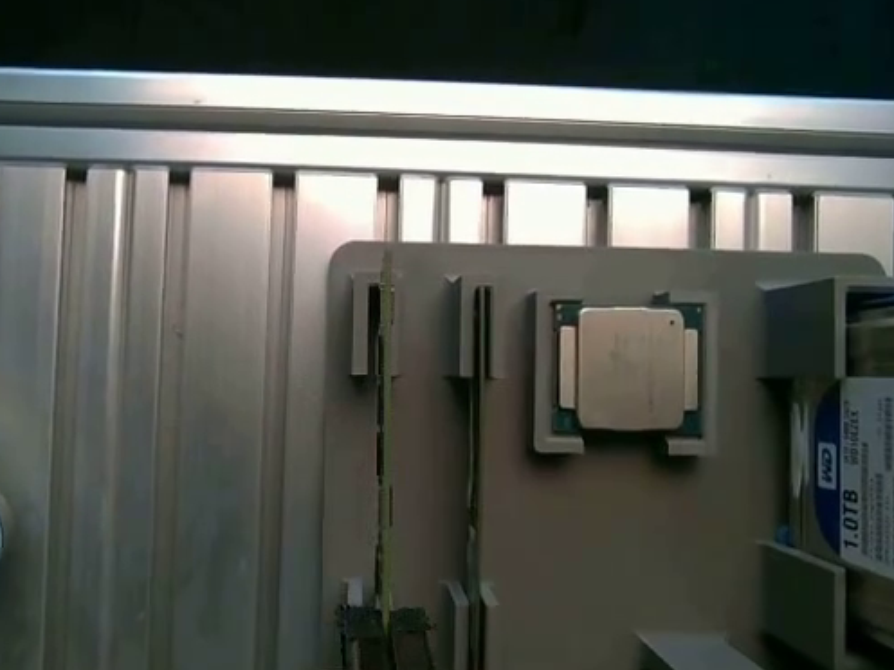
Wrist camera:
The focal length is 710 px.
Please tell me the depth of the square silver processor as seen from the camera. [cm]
24.4 cm.

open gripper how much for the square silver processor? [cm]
4.3 cm.

